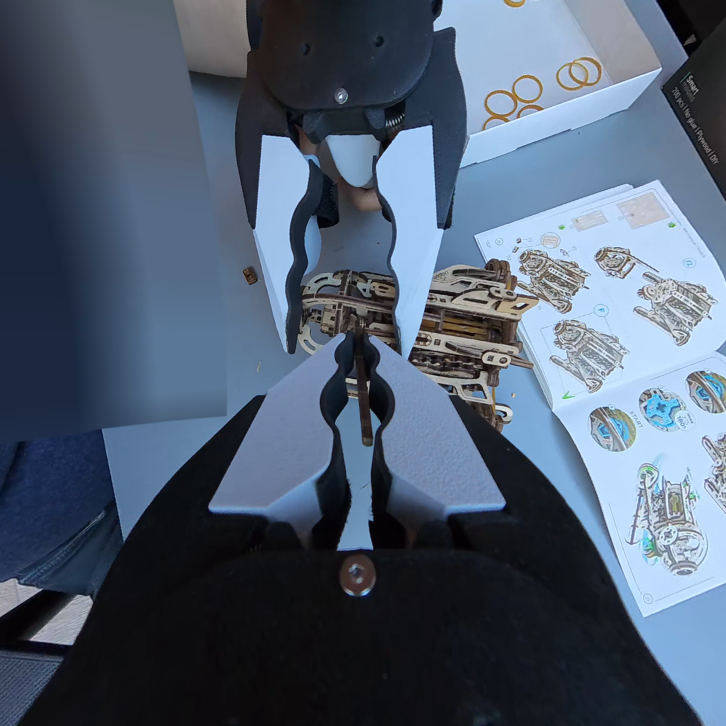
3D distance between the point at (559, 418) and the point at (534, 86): 296 millimetres.
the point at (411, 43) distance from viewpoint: 118 millimetres.
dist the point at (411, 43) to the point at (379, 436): 148 millimetres.
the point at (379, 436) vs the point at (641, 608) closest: The point at (379, 436).
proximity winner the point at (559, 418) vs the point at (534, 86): The point at (559, 418).
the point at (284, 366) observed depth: 240 millimetres.
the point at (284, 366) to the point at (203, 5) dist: 259 millimetres.
